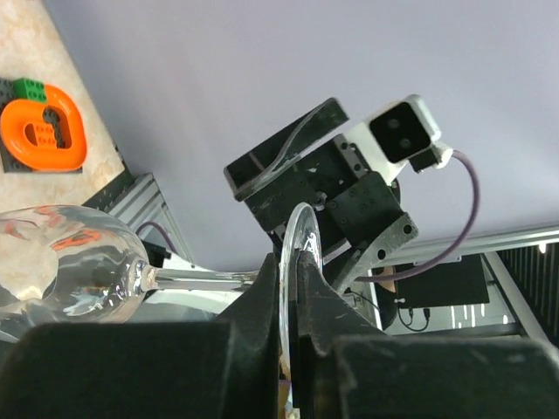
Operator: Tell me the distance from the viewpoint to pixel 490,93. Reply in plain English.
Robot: From the viewpoint of this photo, pixel 490,93 is 632 millimetres away.
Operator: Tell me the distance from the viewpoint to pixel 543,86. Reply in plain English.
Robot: From the viewpoint of this photo, pixel 543,86 is 611 millimetres away.
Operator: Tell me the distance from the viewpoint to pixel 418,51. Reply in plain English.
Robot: From the viewpoint of this photo, pixel 418,51 is 619 millimetres away.
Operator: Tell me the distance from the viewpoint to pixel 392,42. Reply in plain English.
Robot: From the viewpoint of this photo, pixel 392,42 is 621 millimetres away.
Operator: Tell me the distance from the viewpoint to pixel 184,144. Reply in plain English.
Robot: From the viewpoint of this photo, pixel 184,144 is 780 millimetres away.
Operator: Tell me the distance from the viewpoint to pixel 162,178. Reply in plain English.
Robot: From the viewpoint of this photo, pixel 162,178 is 831 millimetres away.
